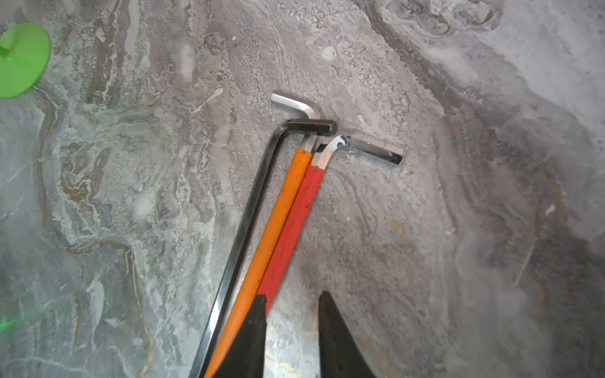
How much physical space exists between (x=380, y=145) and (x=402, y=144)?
1.4 cm

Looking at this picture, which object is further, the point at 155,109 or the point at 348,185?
the point at 155,109

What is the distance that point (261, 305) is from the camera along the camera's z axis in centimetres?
8.4

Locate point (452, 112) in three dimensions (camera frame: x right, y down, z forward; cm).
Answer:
(10.5, -4.3, 13.4)

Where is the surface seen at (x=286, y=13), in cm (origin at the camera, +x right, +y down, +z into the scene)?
(-0.1, -12.6, 16.5)

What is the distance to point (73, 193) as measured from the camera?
0.170 m

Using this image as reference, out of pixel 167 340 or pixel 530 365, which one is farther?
pixel 167 340

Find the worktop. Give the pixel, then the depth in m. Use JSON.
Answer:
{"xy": [458, 229], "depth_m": 0.123}

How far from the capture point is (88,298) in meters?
0.153

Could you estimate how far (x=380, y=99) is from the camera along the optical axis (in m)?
0.143

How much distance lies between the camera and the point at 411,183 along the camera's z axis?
5.16 inches

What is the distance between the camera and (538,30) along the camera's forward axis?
13.3cm

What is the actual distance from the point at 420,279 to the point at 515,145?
0.094 metres

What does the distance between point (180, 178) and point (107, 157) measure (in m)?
0.069

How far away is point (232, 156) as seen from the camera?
0.153 meters

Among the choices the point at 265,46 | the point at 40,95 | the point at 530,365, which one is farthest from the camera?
the point at 40,95

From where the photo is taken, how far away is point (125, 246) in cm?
15.5

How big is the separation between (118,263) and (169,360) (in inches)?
2.85
